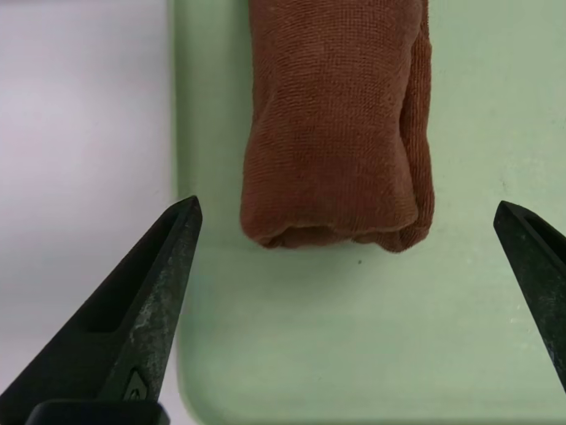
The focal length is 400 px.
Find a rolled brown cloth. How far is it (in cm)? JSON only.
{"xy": [338, 123], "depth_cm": 13.1}
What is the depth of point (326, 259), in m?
0.197
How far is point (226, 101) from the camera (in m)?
0.198
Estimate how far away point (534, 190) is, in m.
0.191
